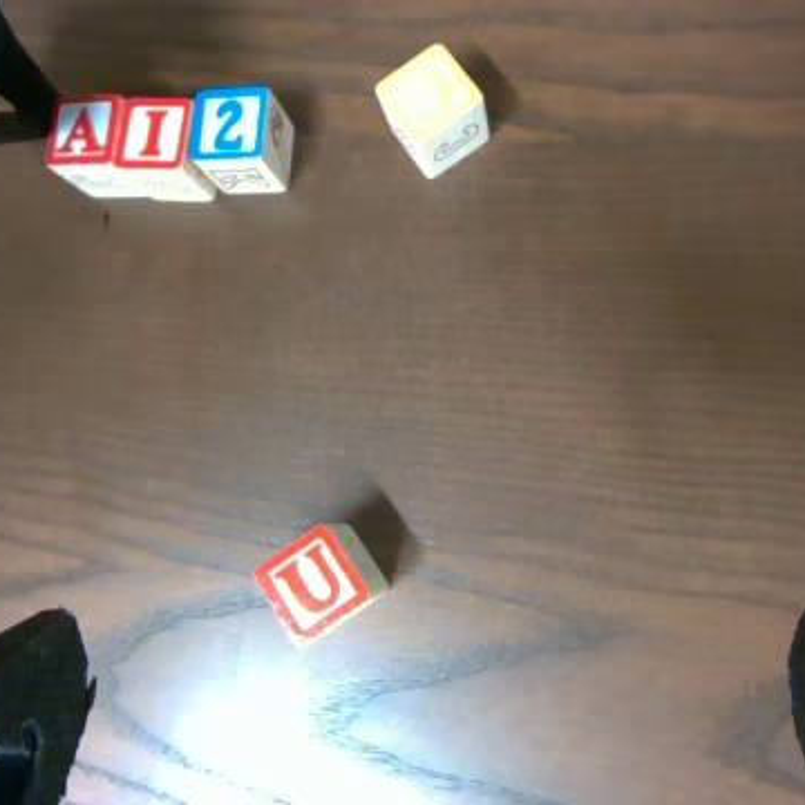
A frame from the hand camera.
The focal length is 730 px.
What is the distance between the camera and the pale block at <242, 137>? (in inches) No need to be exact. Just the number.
11
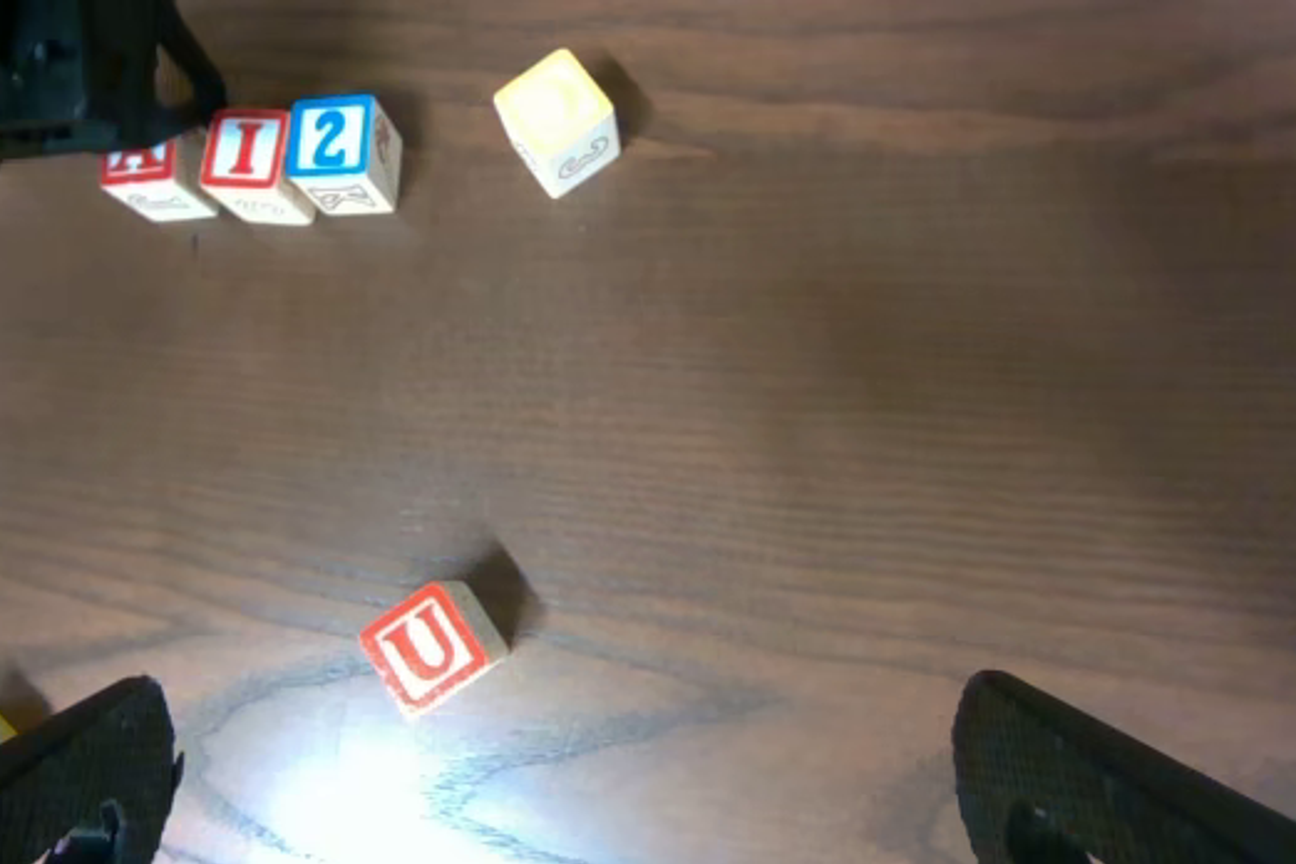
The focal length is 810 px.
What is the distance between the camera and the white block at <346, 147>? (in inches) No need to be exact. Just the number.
11
